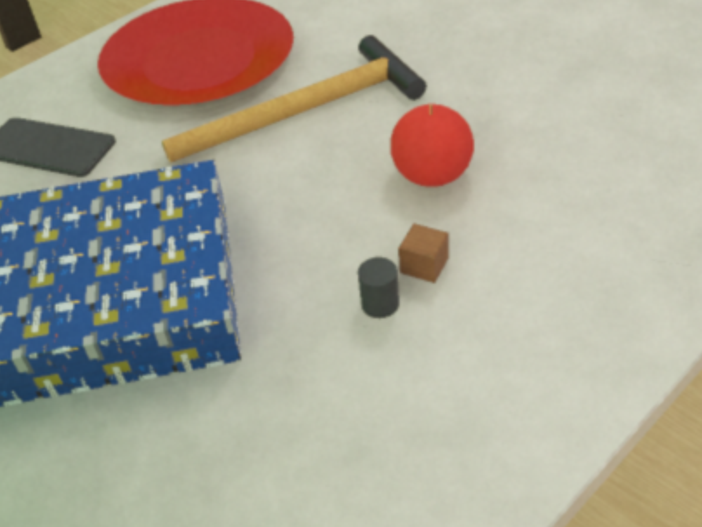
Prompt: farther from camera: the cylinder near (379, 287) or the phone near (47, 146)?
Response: the phone

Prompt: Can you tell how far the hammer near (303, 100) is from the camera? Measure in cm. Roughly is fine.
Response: 95 cm

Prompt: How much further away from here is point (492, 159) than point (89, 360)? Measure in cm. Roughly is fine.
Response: 19 cm

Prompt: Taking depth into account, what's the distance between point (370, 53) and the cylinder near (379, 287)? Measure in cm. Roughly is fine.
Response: 38 cm

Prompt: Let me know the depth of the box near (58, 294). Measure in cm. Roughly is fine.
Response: 73 cm

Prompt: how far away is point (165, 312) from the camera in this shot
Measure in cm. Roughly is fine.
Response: 70 cm

